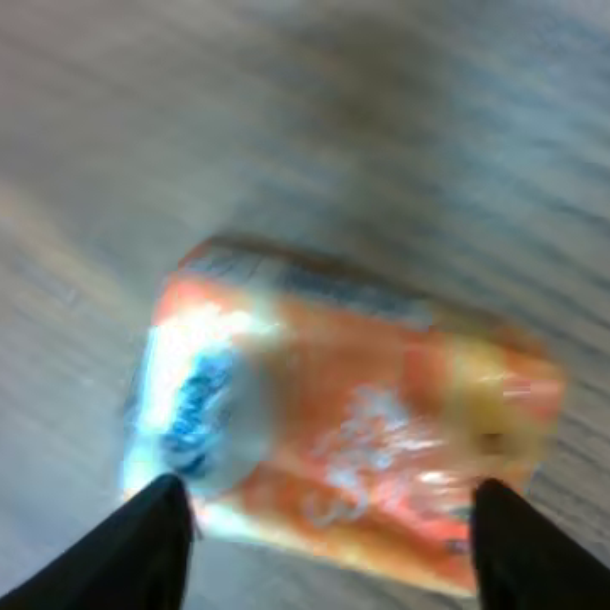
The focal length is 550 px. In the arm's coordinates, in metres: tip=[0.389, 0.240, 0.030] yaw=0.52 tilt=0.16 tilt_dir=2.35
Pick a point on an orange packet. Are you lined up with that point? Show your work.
Orange packet: pixel (341, 432)
Going straight down, the gripper lands at: (336, 478)
Gap right in the picture ≈ 0.001 m
Gap up in the picture ≈ 0.008 m
Picture right, in the arm's axes = (cos(yaw), sin(yaw)) = (cos(0.52), sin(0.52)) = (0.868, 0.497)
Picture up, in the arm's axes = (-sin(yaw), cos(yaw)) = (-0.497, 0.868)
Move = gap right × picture right + gap up × picture up = 0.001 × (0.868, 0.497) + 0.008 × (-0.497, 0.868) = (-0.003, 0.007) m
Target = tip + move = (0.389, 0.240) + (-0.003, 0.007) = (0.386, 0.247) m
Distance to move = √((-0.003)² + 0.007²) = 0.008 m
Lined up (within 0.02 m)? 0.008 < 0.02, so yes
